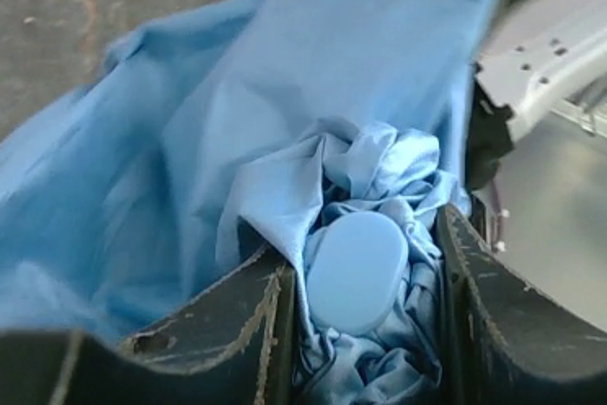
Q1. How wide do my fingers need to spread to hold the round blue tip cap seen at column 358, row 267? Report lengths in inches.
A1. approximately 0.6 in

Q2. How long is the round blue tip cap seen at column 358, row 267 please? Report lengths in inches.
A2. approximately 0.8 in

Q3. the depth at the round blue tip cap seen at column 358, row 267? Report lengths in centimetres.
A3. approximately 10.5 cm

